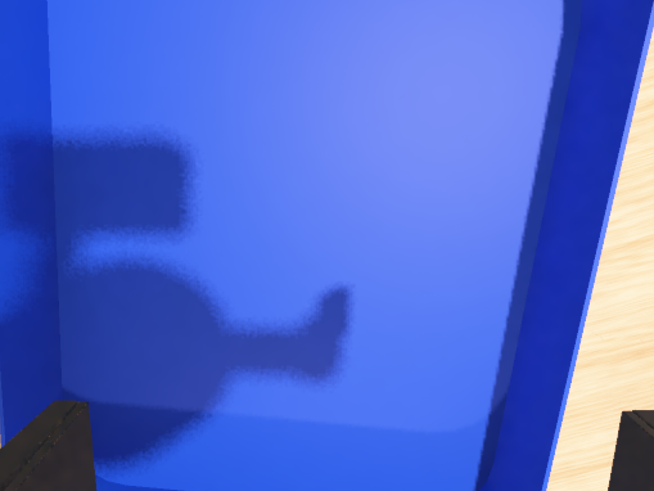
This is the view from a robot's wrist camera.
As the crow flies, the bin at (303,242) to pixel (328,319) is 4.5 centimeters.
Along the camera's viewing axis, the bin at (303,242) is 28.0 centimeters out.
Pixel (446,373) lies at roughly 29.7 centimeters from the camera.
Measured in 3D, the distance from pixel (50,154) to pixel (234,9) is 11.9 centimeters.
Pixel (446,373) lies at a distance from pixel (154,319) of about 16.7 centimeters.
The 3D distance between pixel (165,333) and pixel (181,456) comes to 7.9 centimeters.
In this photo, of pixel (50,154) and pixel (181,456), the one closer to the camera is pixel (50,154).
